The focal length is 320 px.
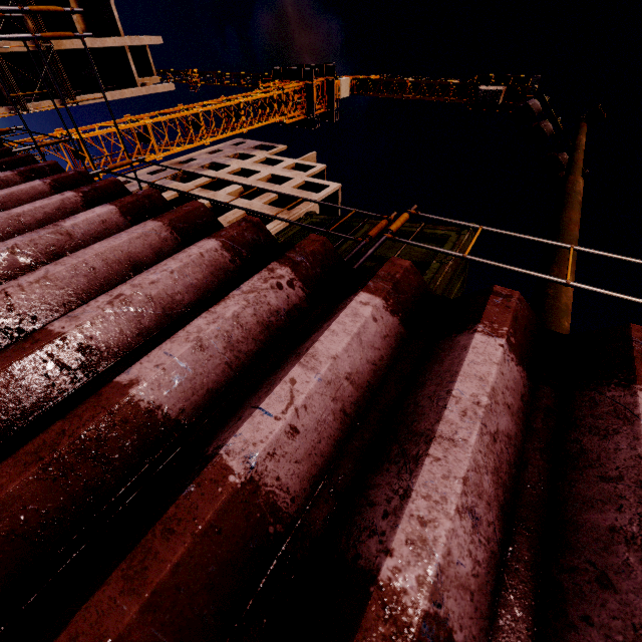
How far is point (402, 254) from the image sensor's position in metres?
3.63

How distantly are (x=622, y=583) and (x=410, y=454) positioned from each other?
499 millimetres

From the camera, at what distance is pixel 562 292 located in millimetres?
3111

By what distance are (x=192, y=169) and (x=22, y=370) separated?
123ft

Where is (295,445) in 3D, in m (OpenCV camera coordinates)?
(-0.08, 0.38, 0.97)

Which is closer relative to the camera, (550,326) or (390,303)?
(390,303)

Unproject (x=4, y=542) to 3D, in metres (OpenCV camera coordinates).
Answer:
(-0.80, 0.56, 0.81)

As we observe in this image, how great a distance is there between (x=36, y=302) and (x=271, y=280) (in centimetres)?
114

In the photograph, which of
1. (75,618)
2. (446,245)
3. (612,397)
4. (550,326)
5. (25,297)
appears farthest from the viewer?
(446,245)

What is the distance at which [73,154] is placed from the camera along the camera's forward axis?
22.4 m

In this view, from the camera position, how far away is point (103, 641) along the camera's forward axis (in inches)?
24.8

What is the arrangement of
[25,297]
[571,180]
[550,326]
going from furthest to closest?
[571,180] > [550,326] > [25,297]

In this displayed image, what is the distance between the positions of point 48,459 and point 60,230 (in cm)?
168

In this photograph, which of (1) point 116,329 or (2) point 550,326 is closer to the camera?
(1) point 116,329

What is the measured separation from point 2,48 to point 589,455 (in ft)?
135

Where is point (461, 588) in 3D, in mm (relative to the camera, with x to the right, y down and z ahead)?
(318, 603, 724)

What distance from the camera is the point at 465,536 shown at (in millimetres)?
781

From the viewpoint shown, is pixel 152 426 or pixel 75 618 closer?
pixel 75 618

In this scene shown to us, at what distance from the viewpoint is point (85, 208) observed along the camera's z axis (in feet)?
7.97

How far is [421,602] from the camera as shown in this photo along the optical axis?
662mm

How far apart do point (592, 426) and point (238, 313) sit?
4.33 feet

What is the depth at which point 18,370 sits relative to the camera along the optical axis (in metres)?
1.18

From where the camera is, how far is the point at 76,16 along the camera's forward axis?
1216 inches
